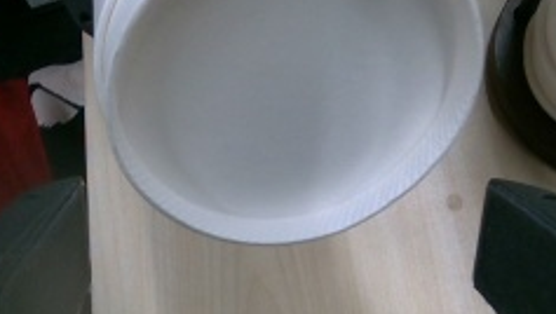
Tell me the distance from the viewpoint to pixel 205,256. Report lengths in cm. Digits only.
20.8
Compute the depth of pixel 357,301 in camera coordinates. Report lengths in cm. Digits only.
19.5
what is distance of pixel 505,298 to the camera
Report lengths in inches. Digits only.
3.6
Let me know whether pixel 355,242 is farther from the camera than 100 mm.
yes
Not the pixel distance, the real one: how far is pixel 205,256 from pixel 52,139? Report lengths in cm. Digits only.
15.7
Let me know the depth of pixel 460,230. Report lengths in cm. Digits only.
19.9
